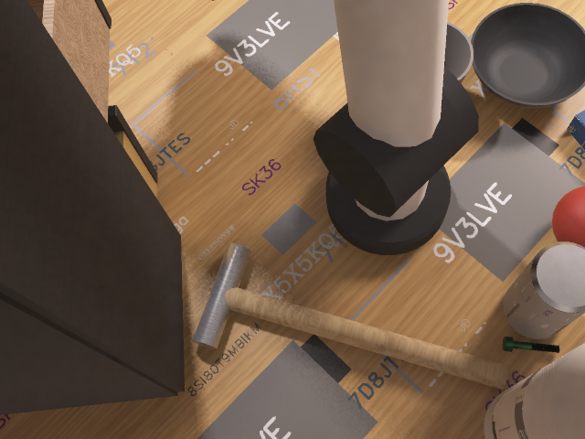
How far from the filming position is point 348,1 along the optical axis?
430 mm

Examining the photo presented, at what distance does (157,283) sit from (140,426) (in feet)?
0.530

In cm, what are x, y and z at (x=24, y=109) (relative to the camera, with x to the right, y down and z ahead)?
(-14.7, -6.1, 37.3)

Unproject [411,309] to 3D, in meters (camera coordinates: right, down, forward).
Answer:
(0.127, 0.096, 0.702)

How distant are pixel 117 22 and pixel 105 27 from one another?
0.851 feet

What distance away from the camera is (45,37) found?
0.415 m

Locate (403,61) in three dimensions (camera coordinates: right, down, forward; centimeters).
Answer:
(7.8, -11.1, 46.4)

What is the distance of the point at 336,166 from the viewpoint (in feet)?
2.040

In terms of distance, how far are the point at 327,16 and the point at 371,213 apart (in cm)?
29.9

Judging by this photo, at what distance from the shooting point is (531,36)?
2.639 feet

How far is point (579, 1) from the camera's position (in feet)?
2.736

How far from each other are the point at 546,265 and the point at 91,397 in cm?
44.1

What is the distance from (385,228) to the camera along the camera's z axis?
0.702 m

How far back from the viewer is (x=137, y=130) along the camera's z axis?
80.9 centimetres

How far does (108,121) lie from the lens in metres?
0.633

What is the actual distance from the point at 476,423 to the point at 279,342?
0.215 metres

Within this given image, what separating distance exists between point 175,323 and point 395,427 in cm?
24.4

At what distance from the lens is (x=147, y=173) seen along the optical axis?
72.9 cm
